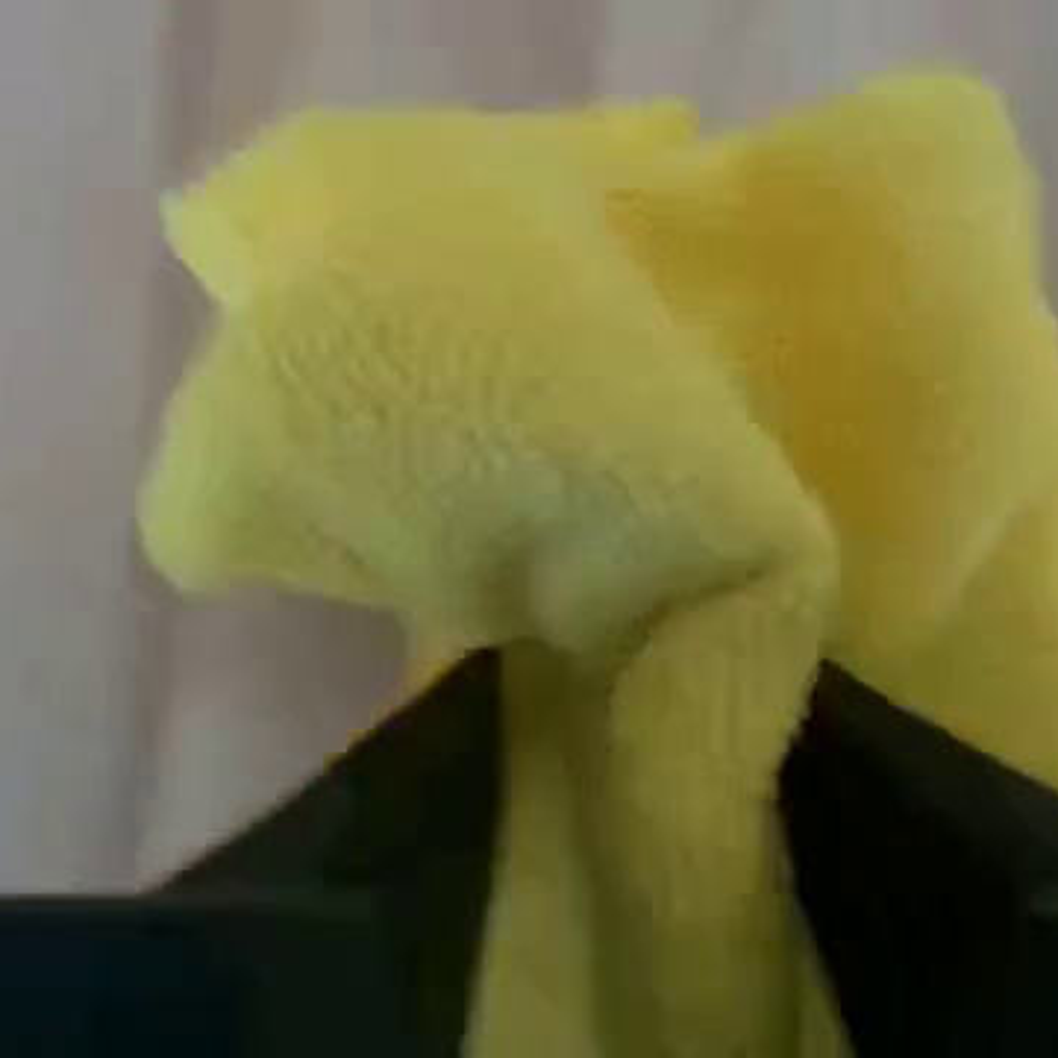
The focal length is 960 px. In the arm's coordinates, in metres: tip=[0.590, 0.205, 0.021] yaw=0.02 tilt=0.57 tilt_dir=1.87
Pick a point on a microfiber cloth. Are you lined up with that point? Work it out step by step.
Microfiber cloth: pixel (627, 407)
Going straight down, the gripper lands at: (642, 695)
Error right in the picture ≈ 0.001 m
Error up in the picture ≈ 0.025 m
Picture right, in the arm's axes = (cos(yaw), sin(yaw)) = (cos(0.02), sin(0.02)) = (1.000, 0.020)
Picture up, in the arm's axes = (-sin(yaw), cos(yaw)) = (-0.020, 1.000)
Move = error right · picture right + error up · picture up = 0.001 · (1.000, 0.020) + 0.025 · (-0.020, 1.000) = (0.001, 0.025) m
Target = tip + move = (0.590, 0.205) + (0.001, 0.025) = (0.591, 0.230) m
Length of the move = √(0.001² + 0.025²) = 0.025 m
Lined up (within 0.02 m)? 0.025 ≥ 0.02, so no
